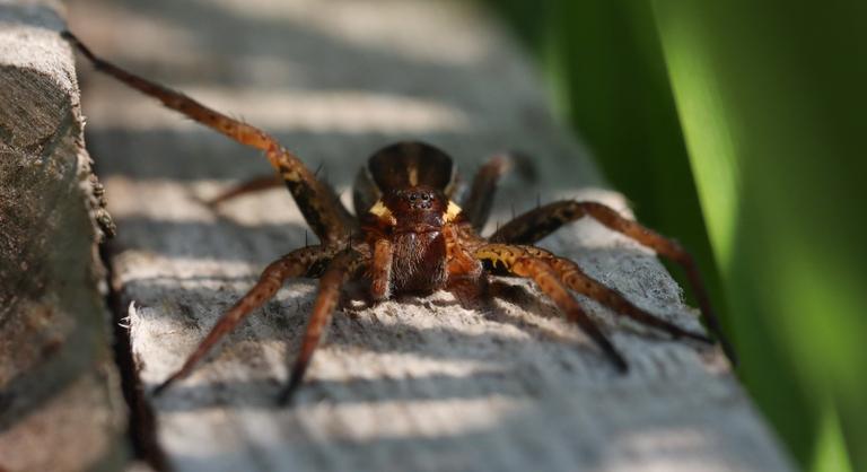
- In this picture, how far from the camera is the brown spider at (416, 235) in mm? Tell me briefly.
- That's 106 millimetres.
